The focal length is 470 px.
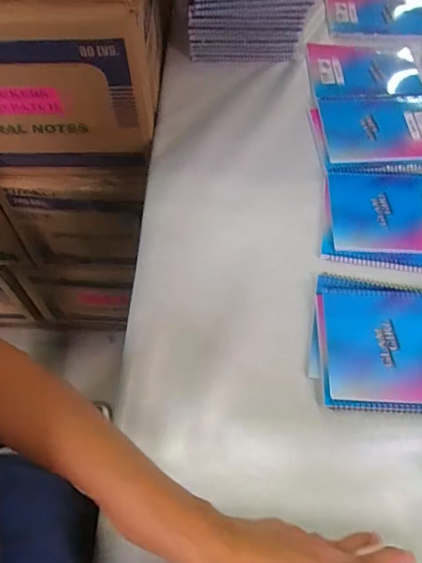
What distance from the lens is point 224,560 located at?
30.1 centimetres

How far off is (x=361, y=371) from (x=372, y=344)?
0.039 metres

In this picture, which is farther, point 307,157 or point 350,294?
point 307,157

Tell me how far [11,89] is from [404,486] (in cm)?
75.2

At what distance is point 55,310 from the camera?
52.62 inches

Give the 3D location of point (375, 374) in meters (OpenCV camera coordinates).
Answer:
(0.196, 0.111, 0.560)

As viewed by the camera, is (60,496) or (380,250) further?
(380,250)

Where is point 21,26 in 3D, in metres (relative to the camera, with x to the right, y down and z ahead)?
(-0.259, -0.348, 0.647)

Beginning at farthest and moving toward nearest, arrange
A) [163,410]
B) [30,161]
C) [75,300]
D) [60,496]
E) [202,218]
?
[75,300] → [30,161] → [202,218] → [163,410] → [60,496]

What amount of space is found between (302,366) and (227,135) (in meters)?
0.418

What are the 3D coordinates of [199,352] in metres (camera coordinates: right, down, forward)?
(-0.015, 0.088, 0.581)

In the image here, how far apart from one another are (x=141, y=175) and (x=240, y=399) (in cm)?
49.1

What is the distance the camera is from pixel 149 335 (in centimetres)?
58.8

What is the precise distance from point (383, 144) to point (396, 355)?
388mm

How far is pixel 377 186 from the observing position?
73.5cm

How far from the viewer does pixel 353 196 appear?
2.380 ft

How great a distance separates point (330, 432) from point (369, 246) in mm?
274

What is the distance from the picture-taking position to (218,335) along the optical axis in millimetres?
594

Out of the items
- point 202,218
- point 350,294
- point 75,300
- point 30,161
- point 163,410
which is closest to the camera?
point 163,410

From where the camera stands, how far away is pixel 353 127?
2.632ft

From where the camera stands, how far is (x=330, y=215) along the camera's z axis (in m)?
0.698

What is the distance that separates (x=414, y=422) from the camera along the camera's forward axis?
1.778 feet

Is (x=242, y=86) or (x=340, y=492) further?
(x=242, y=86)
